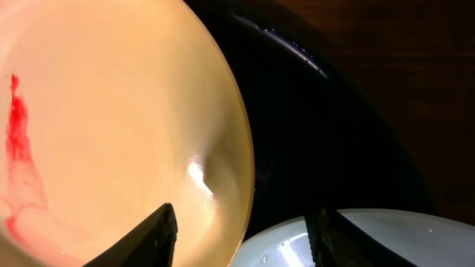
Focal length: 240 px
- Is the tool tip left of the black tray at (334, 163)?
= yes
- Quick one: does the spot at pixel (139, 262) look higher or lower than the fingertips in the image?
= lower
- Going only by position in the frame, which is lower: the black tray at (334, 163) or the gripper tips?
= the gripper tips
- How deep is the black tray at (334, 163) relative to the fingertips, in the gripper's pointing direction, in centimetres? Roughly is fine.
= 3
